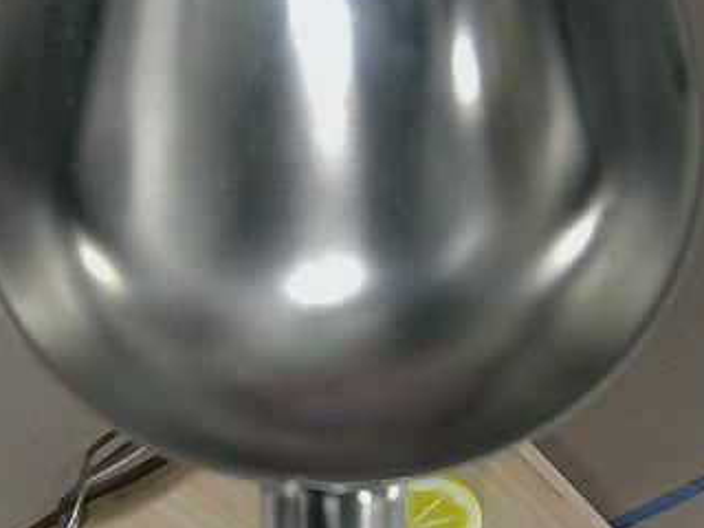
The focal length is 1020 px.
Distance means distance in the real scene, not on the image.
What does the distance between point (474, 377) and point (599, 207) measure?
2.2 cm

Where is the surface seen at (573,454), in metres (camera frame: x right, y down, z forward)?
(0.095, 0.083, 0.448)

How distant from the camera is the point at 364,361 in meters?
0.10

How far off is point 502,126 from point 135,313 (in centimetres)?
4.0

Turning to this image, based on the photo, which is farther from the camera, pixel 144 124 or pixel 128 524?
pixel 128 524

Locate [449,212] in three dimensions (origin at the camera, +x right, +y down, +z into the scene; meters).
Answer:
(0.009, -0.005, 0.099)

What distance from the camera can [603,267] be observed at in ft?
0.35

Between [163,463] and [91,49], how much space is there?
0.34 m

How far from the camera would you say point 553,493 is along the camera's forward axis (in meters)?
0.44

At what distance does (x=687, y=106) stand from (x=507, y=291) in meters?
0.03

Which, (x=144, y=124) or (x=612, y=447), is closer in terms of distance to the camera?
(x=144, y=124)

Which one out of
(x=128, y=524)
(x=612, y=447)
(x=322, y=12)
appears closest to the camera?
(x=322, y=12)

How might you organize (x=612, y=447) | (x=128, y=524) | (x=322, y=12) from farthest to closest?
(x=612, y=447) → (x=128, y=524) → (x=322, y=12)

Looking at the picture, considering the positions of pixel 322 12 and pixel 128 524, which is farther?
pixel 128 524

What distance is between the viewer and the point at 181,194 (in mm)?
97

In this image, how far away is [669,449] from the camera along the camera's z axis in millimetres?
455

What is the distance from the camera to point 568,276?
4.17 inches

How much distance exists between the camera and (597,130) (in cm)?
10.6

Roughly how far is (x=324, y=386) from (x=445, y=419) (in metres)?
0.01

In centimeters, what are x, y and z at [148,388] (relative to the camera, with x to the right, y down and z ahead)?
(-2.1, 1.3, 10.5)

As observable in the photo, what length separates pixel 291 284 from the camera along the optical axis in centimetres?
9.7

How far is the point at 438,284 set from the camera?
9.9 centimetres

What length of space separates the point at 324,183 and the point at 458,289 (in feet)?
0.06
